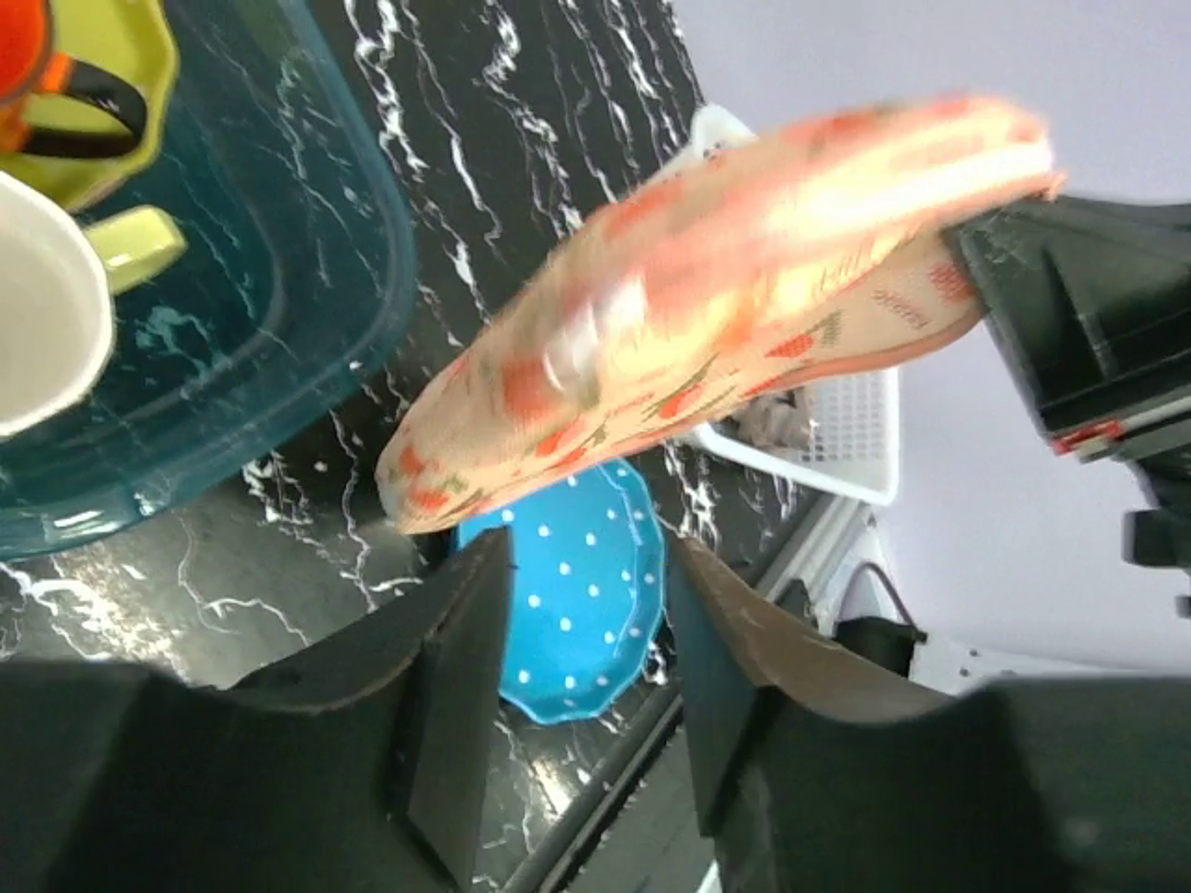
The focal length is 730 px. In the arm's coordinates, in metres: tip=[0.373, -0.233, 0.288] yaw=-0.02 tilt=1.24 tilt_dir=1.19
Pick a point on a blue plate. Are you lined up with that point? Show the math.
Blue plate: pixel (588, 544)
Spot straight below the gripper: (167, 576)
Error right in the image ≈ 0.270 m
Error up in the image ≈ 0.035 m
Image right, in the arm's axes = (cos(yaw), sin(yaw)) = (cos(-0.02), sin(-0.02)) = (1.000, -0.020)
Image up, in the arm's axes = (-sin(yaw), cos(yaw)) = (0.020, 1.000)
Move = error right * image right + error up * image up = 0.270 * (1.000, -0.020) + 0.035 * (0.020, 1.000) = (0.271, 0.030) m
Target = tip + move = (0.373, -0.233) + (0.271, 0.030) = (0.644, -0.203) m
Length of the move = sqrt(0.271^2 + 0.030^2) = 0.273 m
Lined up (within 0.02 m)? 0.273 >= 0.02, so no
